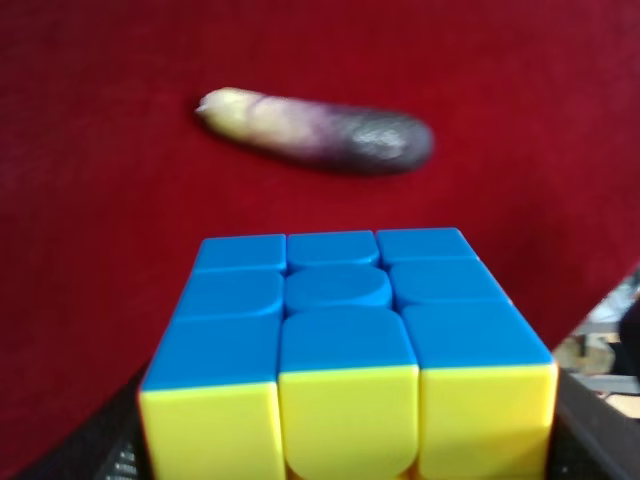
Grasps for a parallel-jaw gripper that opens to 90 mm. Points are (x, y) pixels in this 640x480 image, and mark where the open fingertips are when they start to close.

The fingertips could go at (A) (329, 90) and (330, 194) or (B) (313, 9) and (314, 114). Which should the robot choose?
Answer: A

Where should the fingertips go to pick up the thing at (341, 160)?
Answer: [[317, 98], [321, 186]]

